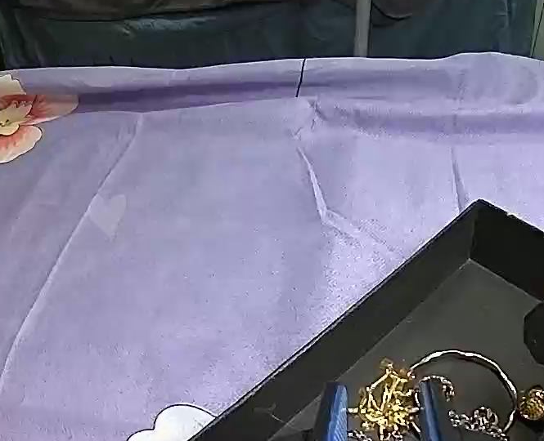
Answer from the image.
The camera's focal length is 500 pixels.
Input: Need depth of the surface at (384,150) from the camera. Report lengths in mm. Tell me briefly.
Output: The depth is 346 mm.
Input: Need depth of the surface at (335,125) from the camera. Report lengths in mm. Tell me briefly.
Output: The depth is 369 mm.
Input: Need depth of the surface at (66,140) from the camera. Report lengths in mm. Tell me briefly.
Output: The depth is 413 mm.
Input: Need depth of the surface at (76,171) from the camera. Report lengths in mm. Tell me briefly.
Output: The depth is 377 mm.
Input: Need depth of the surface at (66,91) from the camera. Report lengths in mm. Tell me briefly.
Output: The depth is 439 mm.
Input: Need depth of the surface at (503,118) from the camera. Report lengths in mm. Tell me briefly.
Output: The depth is 333 mm.
